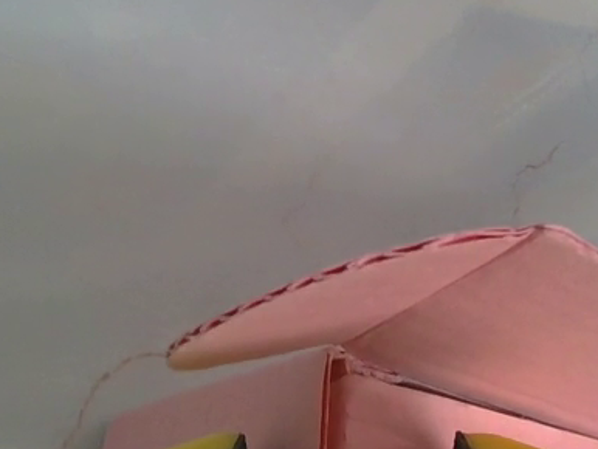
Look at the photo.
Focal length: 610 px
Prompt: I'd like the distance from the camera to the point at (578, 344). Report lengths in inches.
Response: The depth is 4.0 inches.

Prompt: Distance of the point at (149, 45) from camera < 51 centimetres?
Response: Yes.

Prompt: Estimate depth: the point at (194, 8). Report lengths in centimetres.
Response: Somewhere near 24.7 centimetres.

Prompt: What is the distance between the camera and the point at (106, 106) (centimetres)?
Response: Somewhere near 20.8 centimetres.

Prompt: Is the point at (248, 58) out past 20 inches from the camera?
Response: No.

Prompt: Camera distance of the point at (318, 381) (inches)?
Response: The camera is 3.5 inches from the point at (318, 381).

